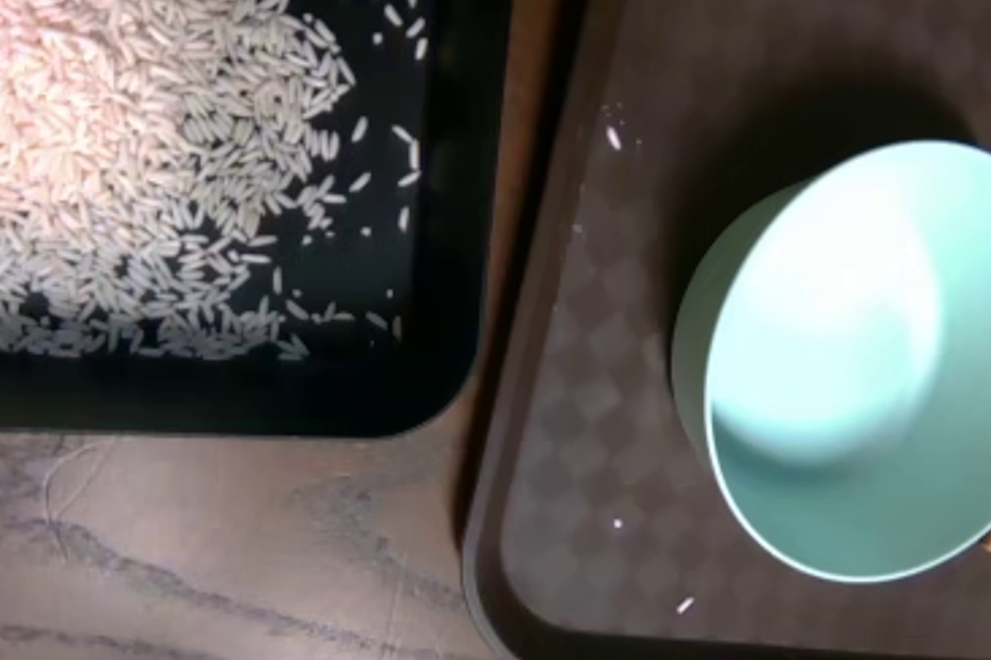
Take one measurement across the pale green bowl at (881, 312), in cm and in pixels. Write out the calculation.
Real size ~ 11.4 cm
Edge pixels: (805, 189), (979, 537)
Size in the image = sqrt((979 - 805)**2 + (537 - 189)**2) = 389 px
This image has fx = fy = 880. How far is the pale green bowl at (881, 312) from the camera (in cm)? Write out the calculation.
Distance = focal length * real size / size in the image = 880 * 11.4 / 389 = 25.8 cm
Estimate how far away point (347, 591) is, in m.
0.252
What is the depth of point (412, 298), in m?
0.232
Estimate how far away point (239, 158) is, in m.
0.212
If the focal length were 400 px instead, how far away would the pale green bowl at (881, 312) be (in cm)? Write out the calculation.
Distance = focal length * real size / size in the image = 400 * 11.4 / 389 = 11.7 cm
